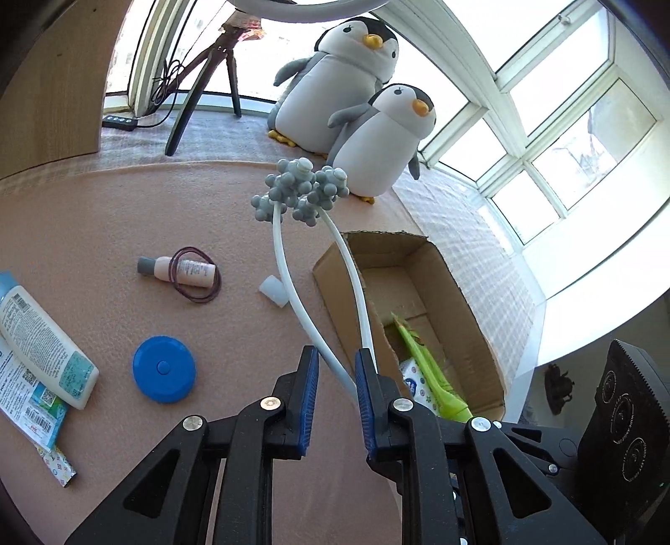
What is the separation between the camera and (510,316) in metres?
0.586

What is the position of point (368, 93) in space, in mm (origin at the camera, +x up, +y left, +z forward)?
(327, -53, 348)

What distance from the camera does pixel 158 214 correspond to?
214 mm

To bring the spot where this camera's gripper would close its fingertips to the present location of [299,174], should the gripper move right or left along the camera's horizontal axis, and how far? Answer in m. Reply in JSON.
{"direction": "left", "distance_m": 0.021}

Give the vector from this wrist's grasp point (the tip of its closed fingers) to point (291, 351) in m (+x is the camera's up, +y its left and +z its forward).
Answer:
(-0.024, 0.040, 0.094)

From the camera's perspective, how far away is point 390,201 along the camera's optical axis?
1.597 ft

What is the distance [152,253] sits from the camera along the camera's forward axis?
0.194 metres

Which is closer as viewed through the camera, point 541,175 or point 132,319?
point 132,319

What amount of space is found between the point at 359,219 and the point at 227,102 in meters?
0.343

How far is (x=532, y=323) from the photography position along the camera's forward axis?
0.708 m

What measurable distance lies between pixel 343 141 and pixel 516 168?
4.576ft

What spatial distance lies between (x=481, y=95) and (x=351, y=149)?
24.36 inches

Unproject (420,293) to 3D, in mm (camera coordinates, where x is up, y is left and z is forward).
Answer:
(-11, -121, 360)

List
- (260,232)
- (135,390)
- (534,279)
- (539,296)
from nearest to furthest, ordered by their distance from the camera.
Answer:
(135,390)
(260,232)
(539,296)
(534,279)

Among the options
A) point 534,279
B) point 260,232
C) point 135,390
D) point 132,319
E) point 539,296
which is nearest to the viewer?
point 135,390

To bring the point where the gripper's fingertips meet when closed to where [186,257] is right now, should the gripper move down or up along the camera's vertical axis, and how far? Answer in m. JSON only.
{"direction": "up", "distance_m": 0.061}

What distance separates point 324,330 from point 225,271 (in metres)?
0.113

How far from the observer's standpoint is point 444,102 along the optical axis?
63.1 cm

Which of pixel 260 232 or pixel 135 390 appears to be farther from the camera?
pixel 260 232

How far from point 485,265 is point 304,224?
57.1 cm

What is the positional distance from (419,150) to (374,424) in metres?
0.986

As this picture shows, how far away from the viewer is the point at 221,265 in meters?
0.230

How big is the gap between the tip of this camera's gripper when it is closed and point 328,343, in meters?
0.121

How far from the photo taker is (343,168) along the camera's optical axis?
37.3 cm

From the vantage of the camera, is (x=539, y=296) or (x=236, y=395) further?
(x=539, y=296)

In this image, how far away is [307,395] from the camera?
3.30 inches

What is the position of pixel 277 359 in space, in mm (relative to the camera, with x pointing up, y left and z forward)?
(-63, 51, 214)
